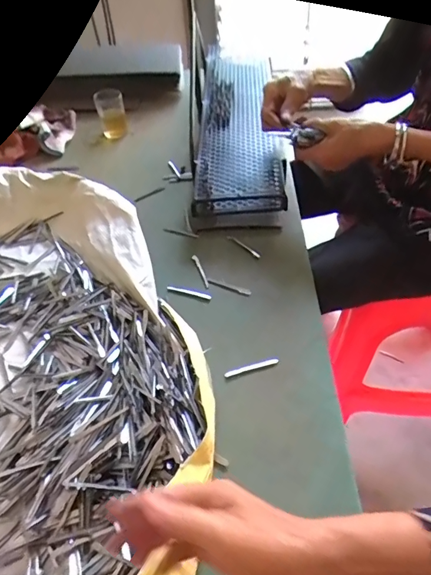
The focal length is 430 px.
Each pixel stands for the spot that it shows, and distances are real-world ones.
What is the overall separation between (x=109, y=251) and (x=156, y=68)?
1072mm

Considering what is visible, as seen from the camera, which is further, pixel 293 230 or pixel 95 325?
pixel 293 230

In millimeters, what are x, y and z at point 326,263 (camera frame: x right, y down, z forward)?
(234, -51, 900)

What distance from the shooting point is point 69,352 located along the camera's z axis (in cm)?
55.1

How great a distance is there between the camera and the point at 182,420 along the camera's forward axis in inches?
17.44

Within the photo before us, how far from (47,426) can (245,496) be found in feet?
0.85

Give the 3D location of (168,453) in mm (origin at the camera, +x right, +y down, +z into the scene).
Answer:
(-46, 164, 424)

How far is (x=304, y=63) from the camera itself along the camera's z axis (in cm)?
253.2

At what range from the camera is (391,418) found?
1.05 metres

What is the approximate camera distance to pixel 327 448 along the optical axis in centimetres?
45.4

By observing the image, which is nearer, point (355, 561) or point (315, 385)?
point (355, 561)

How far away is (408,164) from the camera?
0.73m

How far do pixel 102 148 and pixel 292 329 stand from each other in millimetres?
626

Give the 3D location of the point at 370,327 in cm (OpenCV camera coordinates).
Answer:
(31.3, 8.1, 86.2)

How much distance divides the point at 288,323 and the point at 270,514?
298 millimetres

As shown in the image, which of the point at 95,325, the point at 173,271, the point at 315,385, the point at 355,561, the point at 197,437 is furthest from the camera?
the point at 173,271

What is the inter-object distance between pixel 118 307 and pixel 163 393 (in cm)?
16.1

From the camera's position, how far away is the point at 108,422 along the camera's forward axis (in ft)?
1.53

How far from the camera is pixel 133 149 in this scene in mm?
920

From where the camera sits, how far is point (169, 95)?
3.650 ft

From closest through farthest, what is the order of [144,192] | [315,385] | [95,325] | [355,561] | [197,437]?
1. [355,561]
2. [197,437]
3. [315,385]
4. [95,325]
5. [144,192]

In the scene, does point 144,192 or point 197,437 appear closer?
point 197,437

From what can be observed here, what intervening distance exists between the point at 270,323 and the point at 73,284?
0.29 meters
